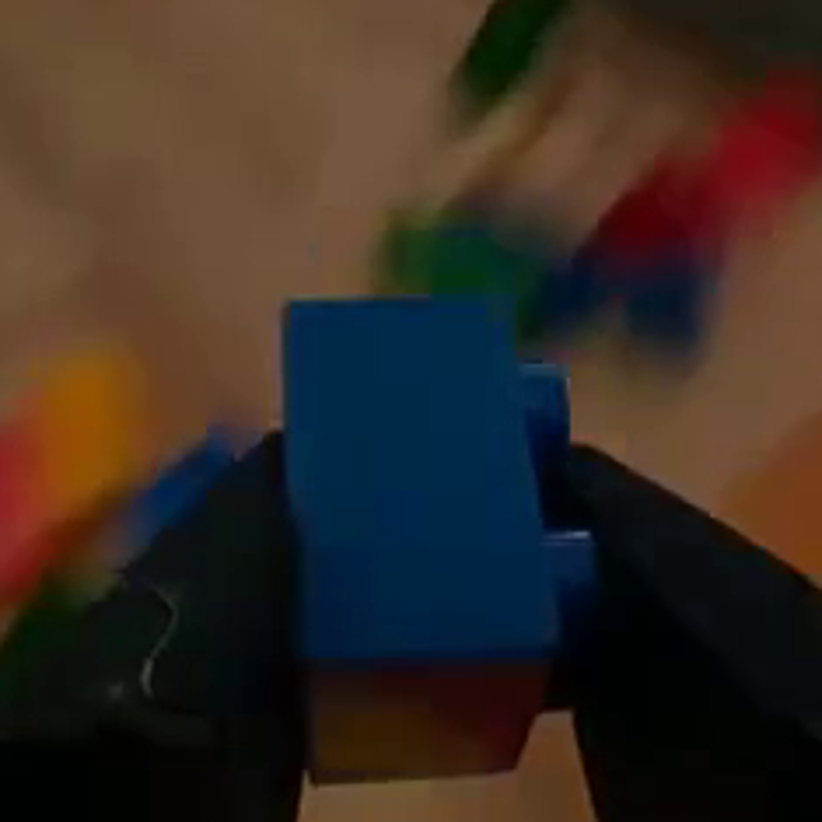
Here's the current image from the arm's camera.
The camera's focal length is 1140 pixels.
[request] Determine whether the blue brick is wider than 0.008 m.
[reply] yes
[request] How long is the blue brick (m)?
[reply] The length of the blue brick is about 0.040 m.
